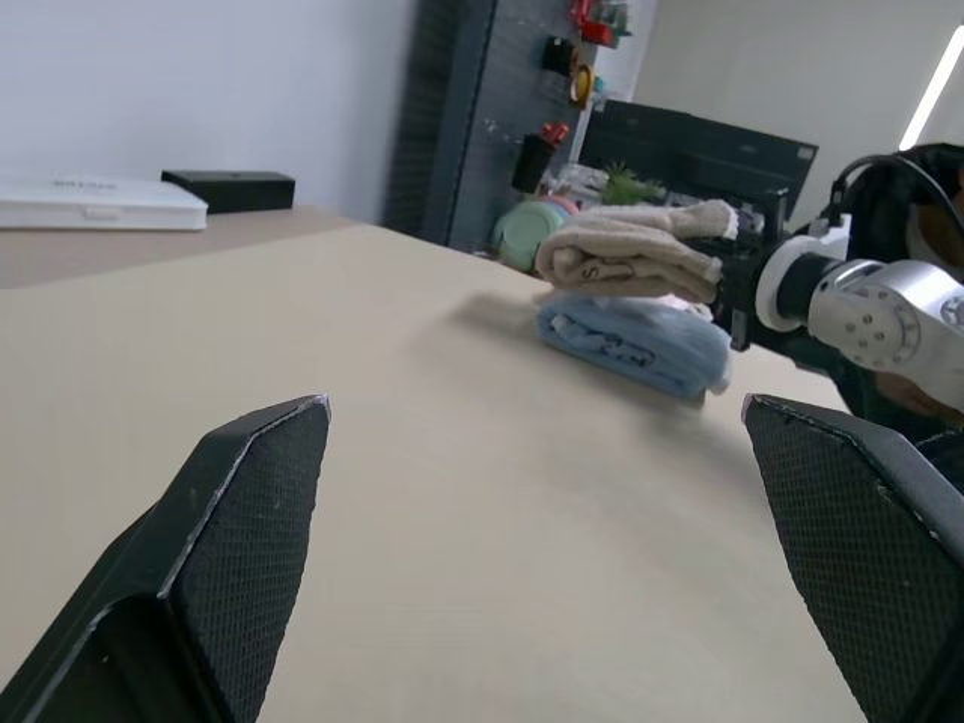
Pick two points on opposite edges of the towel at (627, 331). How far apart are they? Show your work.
Real span ≈ 16.2 cm
Endpoints: (549, 299), (731, 374)
Apparent span = √((731 − 549)² + (374 − 299)²) = 197 px
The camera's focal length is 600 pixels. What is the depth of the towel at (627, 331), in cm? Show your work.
Distance = focal length × real span / apparent span = 600 × 16.2 / 197 = 49.3 cm
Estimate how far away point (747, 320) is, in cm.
43.2
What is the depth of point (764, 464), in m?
0.093
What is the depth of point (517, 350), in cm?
49.1
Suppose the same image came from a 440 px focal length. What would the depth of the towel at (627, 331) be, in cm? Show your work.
Distance = focal length × real span / apparent span = 440 × 16.2 / 197 = 36.2 cm
